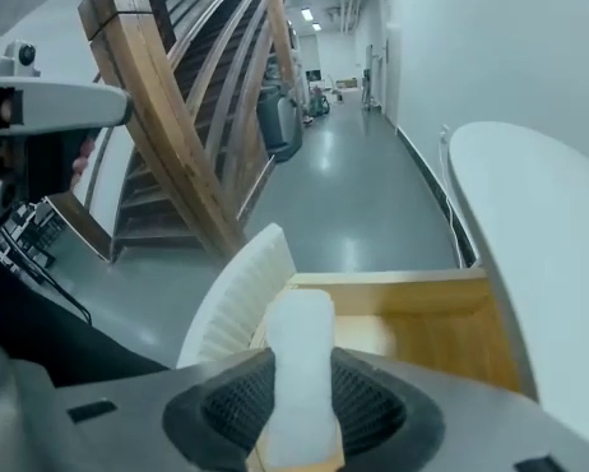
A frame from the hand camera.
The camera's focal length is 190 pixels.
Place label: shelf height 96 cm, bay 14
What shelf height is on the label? The shelf height is 96 cm.
Which has the lower depth value, the open drawer at (445, 334) or point (244, 227)? The open drawer at (445, 334)
How distant is the small white block at (296, 341) from the open drawer at (445, 334)? [inches] Around 10.4 inches
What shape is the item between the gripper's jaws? Long with rounded corners
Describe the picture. A gripper holds a white object above an open wooden compartment, with a wooden staircase and a long hallway behind.
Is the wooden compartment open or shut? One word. Open
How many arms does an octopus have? Eight arms
